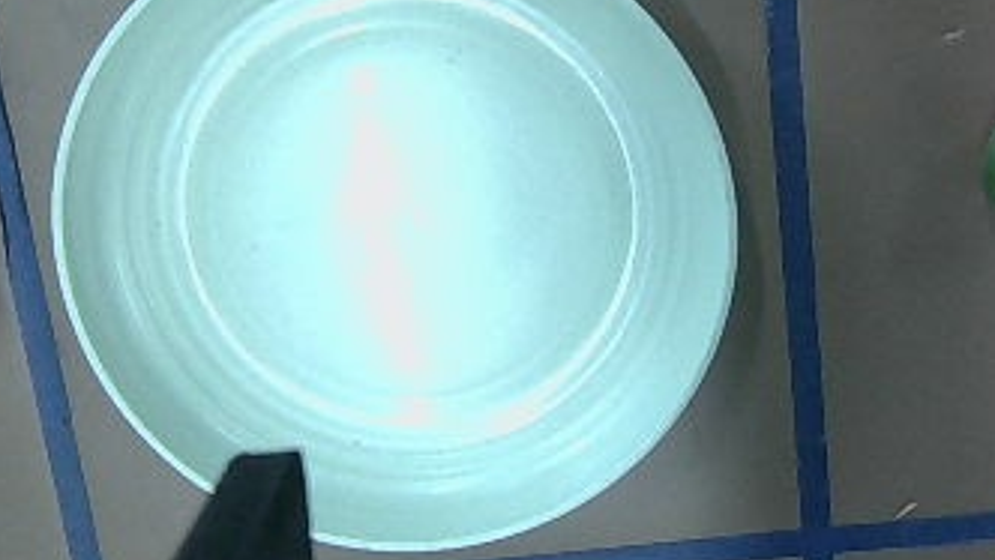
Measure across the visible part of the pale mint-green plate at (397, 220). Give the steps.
Real span ≈ 19.7 cm
Edge pixels: (81, 82), (709, 359)
Span in the image = √((709 - 81)² + (359 - 82)²) = 686 px
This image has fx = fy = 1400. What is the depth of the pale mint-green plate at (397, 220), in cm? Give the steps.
Distance = focal length × real span / span in the image = 1400 × 19.7 / 686 = 40.2 cm
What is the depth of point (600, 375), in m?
0.431
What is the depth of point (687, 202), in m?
0.412
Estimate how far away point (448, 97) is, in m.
0.416
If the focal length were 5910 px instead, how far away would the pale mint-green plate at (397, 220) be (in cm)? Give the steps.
Distance = focal length × real span / span in the image = 5910 × 19.7 / 686 = 169.7 cm
